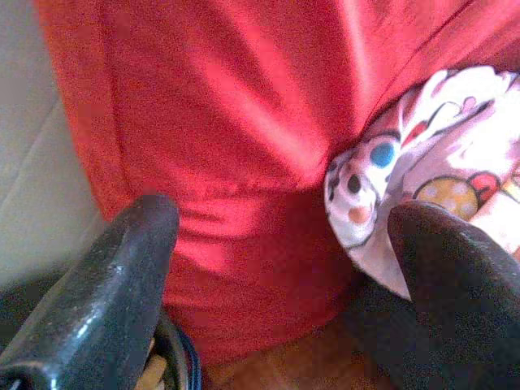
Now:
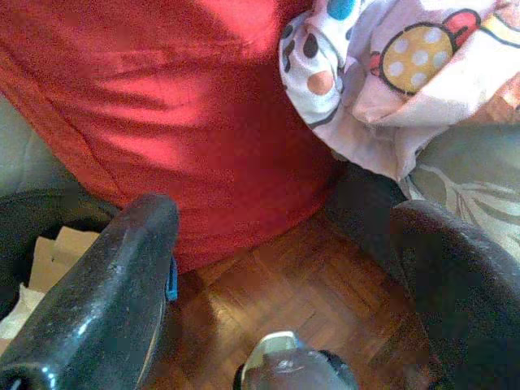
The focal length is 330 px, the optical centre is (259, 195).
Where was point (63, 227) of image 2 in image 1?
hidden
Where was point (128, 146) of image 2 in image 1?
[184, 251]
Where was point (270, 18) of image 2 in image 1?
[322, 157]
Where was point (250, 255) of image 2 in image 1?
[264, 358]
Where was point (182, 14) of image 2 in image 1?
[262, 161]
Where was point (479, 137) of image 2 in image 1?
hidden
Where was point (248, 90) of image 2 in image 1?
[294, 211]
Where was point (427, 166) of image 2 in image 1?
hidden
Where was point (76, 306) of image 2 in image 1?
on the gripper
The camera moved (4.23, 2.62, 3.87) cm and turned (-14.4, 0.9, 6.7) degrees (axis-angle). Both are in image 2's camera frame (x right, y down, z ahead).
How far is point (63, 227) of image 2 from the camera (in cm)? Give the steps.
Match in image 1: hidden, so can't triangulate
Estimated depth ~ 44.6 cm
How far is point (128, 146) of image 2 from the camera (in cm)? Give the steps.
Match in image 1: (184, 251)
Lens distortion: small
Corrected for the turn = (184, 251) rotated by (14.4, -0.9, -6.7) degrees = (182, 176)
Parallax in x = 182 - 128 = 54 px
Pixels from centre = 182 - 259 = -77 px
Depth = (focal length * move right - pixels from centre * move ahead) / parallax = (330 * 4.23 - (-77) * 3.87) / 54 = (1395.9 - (-297.99)) / 54 = 1693.89 / 54 = 31.4 cm
